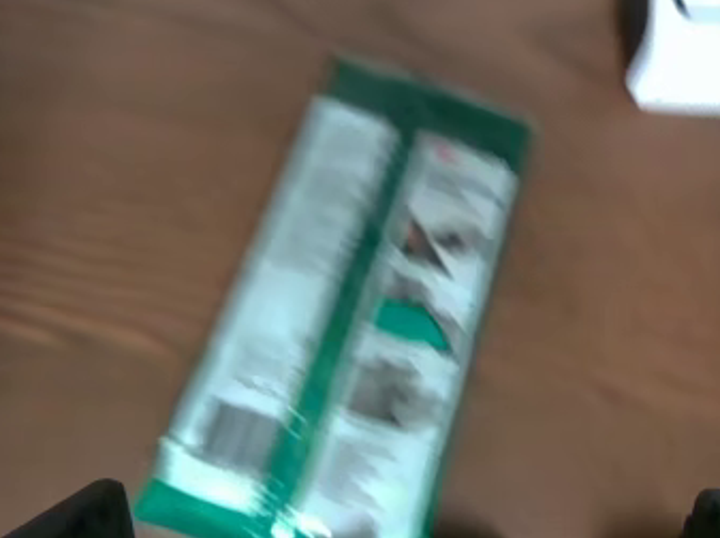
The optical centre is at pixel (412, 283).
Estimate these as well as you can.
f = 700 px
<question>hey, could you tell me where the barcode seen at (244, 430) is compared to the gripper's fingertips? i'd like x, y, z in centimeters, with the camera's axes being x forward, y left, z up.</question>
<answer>[25.3, 8.3, -4.1]</answer>
